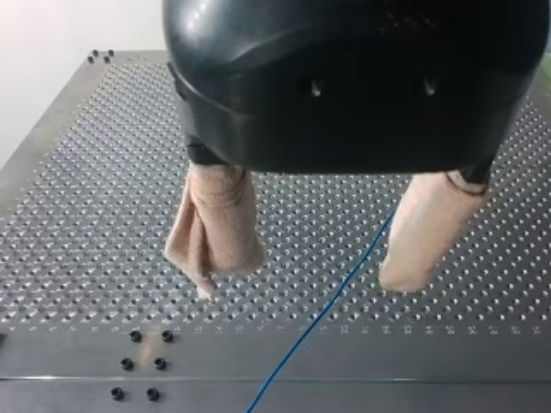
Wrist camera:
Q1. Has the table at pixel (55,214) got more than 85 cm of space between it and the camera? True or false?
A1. false

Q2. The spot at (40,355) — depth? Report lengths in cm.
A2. 49.7 cm

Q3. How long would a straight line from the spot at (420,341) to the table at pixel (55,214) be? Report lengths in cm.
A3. 46.2 cm

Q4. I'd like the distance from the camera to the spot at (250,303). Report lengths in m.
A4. 0.533 m

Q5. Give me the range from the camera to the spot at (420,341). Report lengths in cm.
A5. 48.6 cm

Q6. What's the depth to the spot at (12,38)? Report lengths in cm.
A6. 106.5 cm

